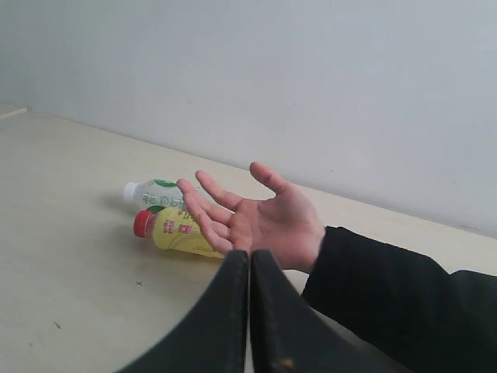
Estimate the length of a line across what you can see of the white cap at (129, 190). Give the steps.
Actual span ≈ 3.6 cm
Opposite edges: (125, 202), (133, 181)
Apparent span = √((133 - 125)² + (202 - 181)²) = 22 px
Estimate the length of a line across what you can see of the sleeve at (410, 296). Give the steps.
Actual span ≈ 9.5 cm
Opposite edges: (391, 357), (424, 256)
Apparent span = √((424 - 391)² + (357 - 256)²) = 106 px
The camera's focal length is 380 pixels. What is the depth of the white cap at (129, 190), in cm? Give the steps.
Depth = focal length × actual span / apparent span = 380 × 3.6 / 22 = 62.2 cm
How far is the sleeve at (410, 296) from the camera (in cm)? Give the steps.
Depth = focal length × actual span / apparent span = 380 × 9.5 / 106 = 34.1 cm
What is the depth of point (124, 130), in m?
0.946
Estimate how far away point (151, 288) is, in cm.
51.2
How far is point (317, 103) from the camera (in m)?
0.717
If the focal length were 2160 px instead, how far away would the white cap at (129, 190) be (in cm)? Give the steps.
Depth = focal length × actual span / apparent span = 2160 × 3.6 / 22 = 353.5 cm
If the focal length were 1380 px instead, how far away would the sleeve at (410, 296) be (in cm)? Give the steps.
Depth = focal length × actual span / apparent span = 1380 × 9.5 / 106 = 123.7 cm
